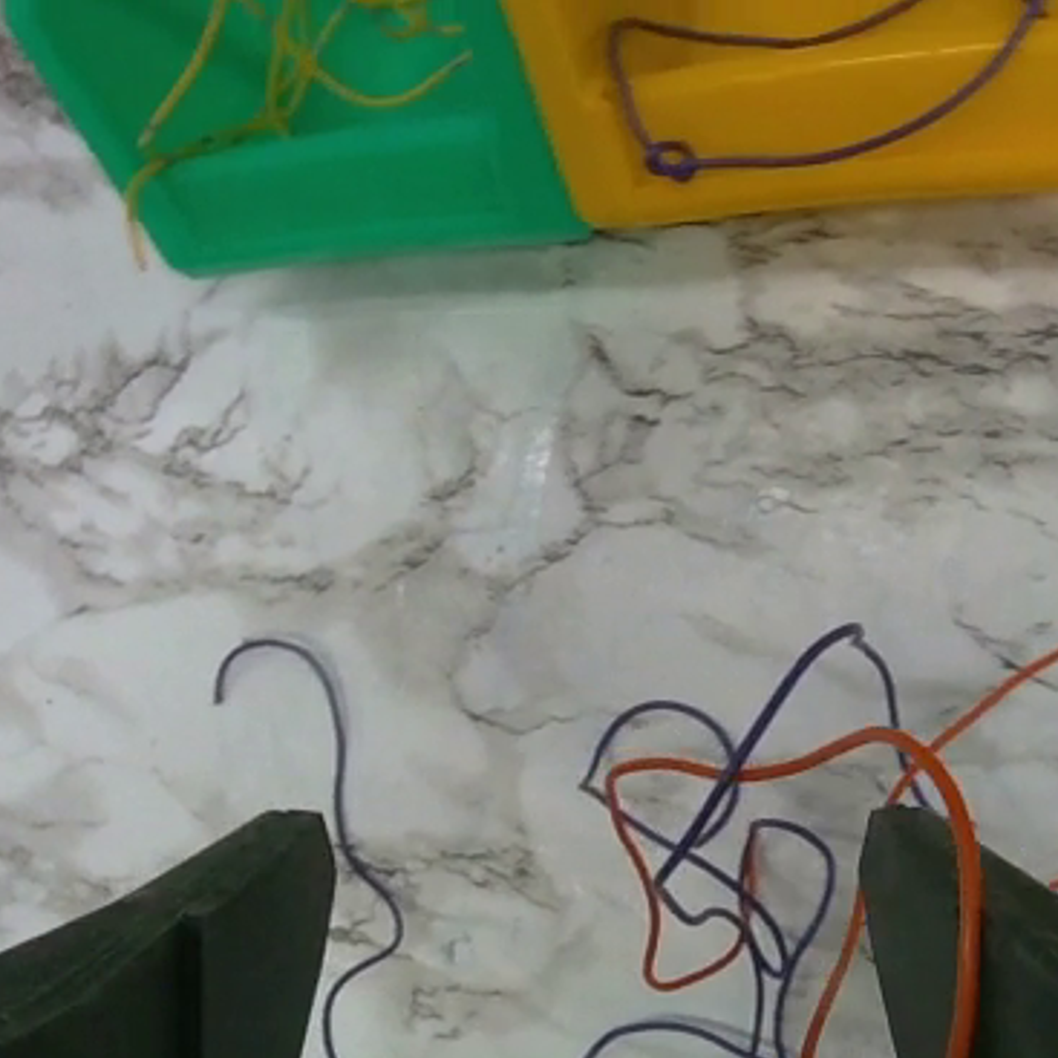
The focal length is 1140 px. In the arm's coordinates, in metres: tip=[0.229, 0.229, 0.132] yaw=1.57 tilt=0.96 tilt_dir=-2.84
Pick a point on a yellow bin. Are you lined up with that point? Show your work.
Yellow bin: at (1016, 90)
Going straight down, the gripper lands at: (817, 788)
Gap right in the image ≈ 0.051 m
Gap up in the image ≈ 0.122 m
Image right, in the arm's axes = (cos(yaw), sin(yaw)) = (cos(1.57), sin(1.57)) = (0.001, 1.000)
Image up, in the arm's axes = (-sin(yaw), cos(yaw)) = (-1.000, 0.001)
Move = gap right × image right + gap up × image up = 0.051 × (0.001, 1.000) + 0.122 × (-1.000, 0.001) = (-0.122, 0.051) m
Target = tip + move = (0.229, 0.229) + (-0.122, 0.051) = (0.107, 0.280) m
Distance to move = √((-0.122)² + 0.051²) = 0.132 m
Lined up (within 0.02 m)? 0.132 ≥ 0.02, so no
